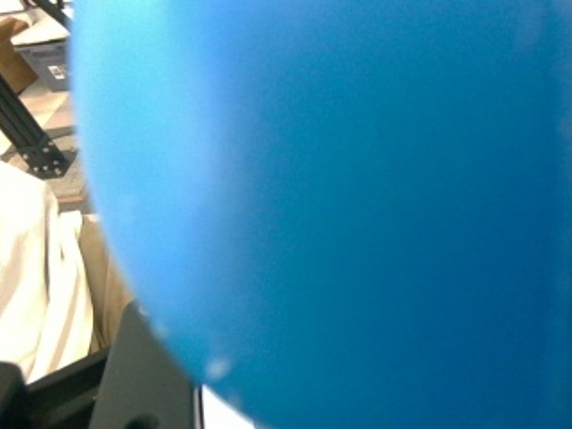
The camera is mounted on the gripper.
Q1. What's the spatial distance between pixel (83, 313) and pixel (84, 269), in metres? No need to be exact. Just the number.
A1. 0.05

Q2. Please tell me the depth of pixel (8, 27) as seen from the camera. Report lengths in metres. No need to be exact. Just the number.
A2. 1.82

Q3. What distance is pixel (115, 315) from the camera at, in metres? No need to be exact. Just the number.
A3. 0.36

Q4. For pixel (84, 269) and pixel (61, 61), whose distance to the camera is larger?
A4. pixel (61, 61)

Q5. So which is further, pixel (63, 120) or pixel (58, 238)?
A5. pixel (63, 120)

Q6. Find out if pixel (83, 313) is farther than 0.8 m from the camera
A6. no

